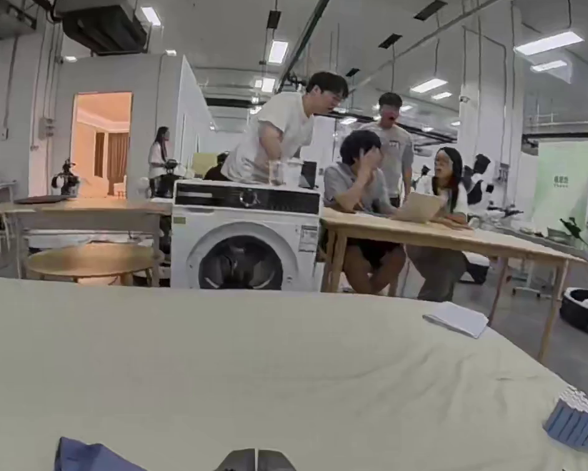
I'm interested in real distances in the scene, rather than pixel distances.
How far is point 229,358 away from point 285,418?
0.586ft

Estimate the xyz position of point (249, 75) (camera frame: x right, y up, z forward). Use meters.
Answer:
(-0.988, 3.876, 8.091)

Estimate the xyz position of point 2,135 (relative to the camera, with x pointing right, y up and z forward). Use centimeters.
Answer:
(-474.5, 193.0, 449.6)

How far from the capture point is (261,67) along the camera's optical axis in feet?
26.427

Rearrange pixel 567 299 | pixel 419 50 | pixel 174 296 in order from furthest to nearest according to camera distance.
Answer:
pixel 419 50 > pixel 567 299 > pixel 174 296

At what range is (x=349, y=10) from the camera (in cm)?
723.2

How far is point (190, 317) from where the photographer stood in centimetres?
71.4

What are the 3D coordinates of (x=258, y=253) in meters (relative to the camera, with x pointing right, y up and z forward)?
(-0.144, -0.072, 1.441)

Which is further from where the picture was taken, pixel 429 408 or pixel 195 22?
pixel 195 22

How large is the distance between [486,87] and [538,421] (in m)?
6.926

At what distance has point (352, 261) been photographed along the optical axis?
2.097 metres

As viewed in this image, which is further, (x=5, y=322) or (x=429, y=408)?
(x=5, y=322)

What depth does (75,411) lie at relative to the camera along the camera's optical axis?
13.61 inches

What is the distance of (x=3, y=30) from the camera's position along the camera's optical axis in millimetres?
3828

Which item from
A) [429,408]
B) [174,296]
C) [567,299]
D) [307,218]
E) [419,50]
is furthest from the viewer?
[419,50]

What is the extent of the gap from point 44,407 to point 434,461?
0.496 metres

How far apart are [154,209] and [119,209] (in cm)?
16.4

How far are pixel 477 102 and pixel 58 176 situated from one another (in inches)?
261.56

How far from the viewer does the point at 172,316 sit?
71.0cm

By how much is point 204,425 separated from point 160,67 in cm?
652.3

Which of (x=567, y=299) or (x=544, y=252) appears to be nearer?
(x=544, y=252)

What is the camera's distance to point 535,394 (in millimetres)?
528

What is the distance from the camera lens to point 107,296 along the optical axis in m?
0.780
